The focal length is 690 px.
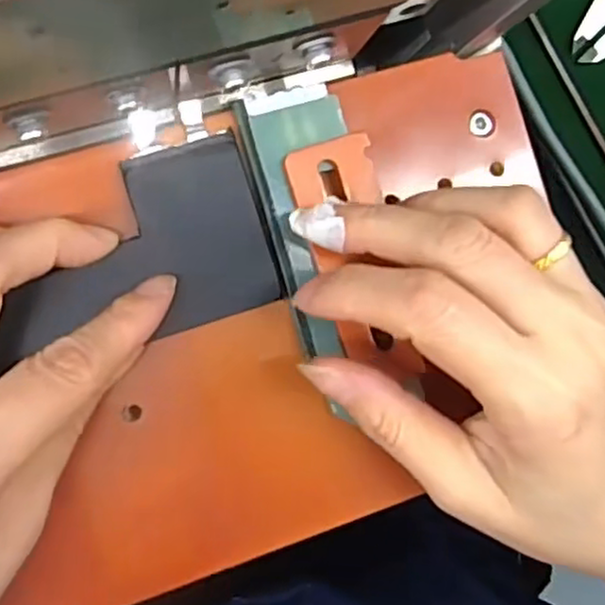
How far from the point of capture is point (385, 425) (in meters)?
0.203

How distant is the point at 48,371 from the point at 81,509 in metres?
0.061

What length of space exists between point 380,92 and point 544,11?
7.02 inches

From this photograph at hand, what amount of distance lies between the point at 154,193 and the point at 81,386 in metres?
0.067

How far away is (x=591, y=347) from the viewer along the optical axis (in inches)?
7.31

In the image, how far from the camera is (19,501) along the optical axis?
0.634 ft

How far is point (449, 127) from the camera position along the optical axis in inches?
9.31

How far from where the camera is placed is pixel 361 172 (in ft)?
0.716

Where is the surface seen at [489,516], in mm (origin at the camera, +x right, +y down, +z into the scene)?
(52, 58, 205)

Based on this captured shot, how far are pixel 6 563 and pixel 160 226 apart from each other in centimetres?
10.2

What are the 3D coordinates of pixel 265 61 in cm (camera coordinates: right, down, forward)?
(-1.1, -7.1, 19.5)

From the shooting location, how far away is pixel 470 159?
238mm

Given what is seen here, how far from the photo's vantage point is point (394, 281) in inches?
7.04

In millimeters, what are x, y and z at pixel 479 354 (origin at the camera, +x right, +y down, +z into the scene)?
(44, 11, 175)

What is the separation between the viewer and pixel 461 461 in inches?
8.04

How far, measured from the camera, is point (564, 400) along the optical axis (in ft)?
0.583
